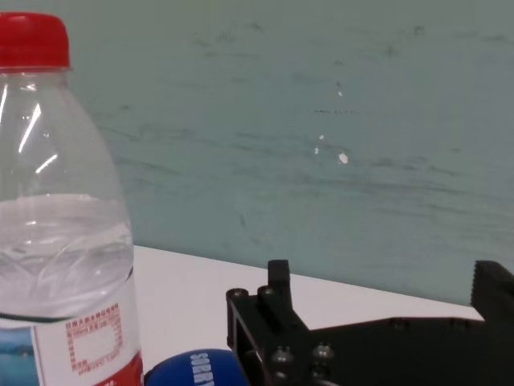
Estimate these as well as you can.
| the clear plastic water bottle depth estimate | 173 millimetres. |
